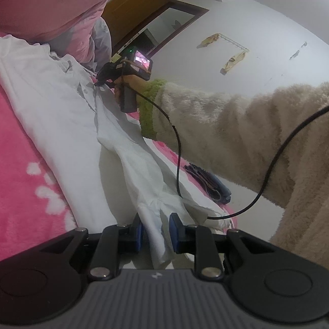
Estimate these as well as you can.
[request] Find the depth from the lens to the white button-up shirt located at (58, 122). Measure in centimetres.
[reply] It's roughly 19 centimetres from the lens.
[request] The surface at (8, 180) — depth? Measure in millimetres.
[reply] 86 millimetres from the camera.
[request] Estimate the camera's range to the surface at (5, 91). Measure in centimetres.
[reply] Looks like 14 centimetres.
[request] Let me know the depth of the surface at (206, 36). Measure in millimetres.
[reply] The surface at (206, 36) sits about 1773 millimetres away.
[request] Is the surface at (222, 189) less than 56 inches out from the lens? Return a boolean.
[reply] true
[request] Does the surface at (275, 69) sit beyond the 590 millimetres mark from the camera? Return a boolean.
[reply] true
